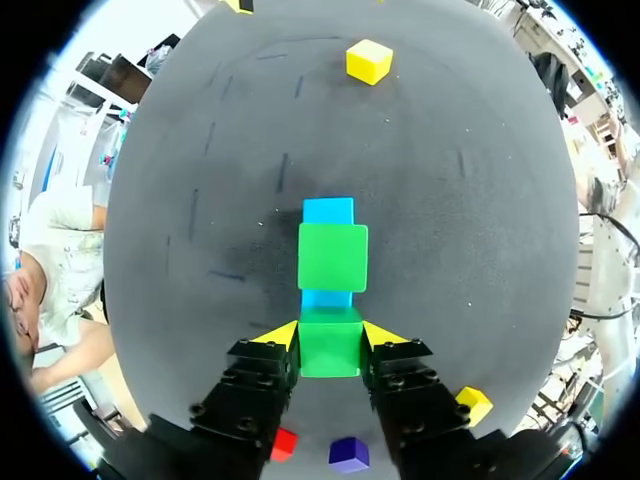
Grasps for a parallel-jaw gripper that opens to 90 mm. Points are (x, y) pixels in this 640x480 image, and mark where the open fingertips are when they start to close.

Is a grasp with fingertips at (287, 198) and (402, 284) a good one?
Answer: Yes

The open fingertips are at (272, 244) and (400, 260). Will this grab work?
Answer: Yes

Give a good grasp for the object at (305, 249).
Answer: [[290, 254], [380, 255]]

